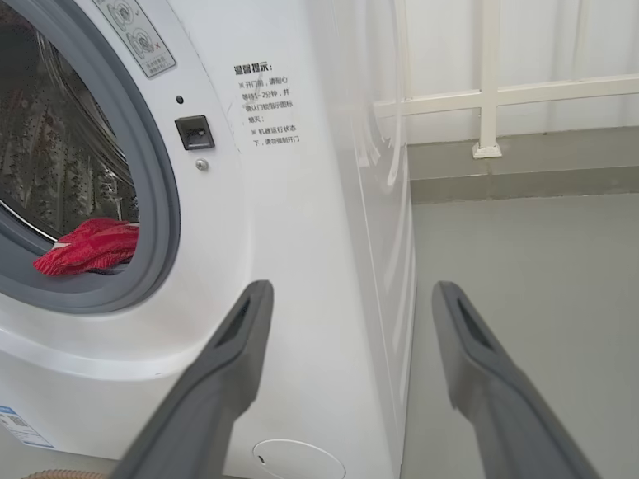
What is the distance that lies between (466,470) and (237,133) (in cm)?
46.4

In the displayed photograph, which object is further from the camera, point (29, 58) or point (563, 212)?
point (563, 212)

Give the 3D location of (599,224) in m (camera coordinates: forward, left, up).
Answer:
(0.799, -0.578, 0.030)

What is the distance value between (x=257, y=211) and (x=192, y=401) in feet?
0.669

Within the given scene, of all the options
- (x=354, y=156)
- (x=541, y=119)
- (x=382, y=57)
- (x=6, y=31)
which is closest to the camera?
(x=354, y=156)

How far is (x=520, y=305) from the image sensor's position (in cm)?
67.3

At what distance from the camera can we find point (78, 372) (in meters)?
0.442

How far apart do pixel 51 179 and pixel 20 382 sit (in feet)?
0.918

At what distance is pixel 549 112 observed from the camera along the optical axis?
39.20 inches

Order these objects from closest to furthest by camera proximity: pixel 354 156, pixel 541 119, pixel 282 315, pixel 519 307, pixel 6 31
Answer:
1. pixel 354 156
2. pixel 282 315
3. pixel 6 31
4. pixel 519 307
5. pixel 541 119

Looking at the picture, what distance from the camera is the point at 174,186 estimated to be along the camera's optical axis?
0.973ft

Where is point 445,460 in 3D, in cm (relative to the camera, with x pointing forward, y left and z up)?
(48.6, -15.2, -26.9)

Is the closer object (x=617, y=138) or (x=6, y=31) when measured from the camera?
(x=6, y=31)

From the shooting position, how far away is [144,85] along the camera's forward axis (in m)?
0.253

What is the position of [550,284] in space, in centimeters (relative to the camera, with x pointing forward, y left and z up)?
(69.6, -40.8, -8.0)

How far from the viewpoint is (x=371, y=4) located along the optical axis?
33.9 cm

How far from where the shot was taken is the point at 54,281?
42.3cm

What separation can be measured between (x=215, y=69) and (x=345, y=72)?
0.076 metres

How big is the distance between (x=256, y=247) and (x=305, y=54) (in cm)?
13.4

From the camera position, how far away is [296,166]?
0.241m

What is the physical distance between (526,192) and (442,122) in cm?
27.6

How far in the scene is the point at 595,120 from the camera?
979 mm
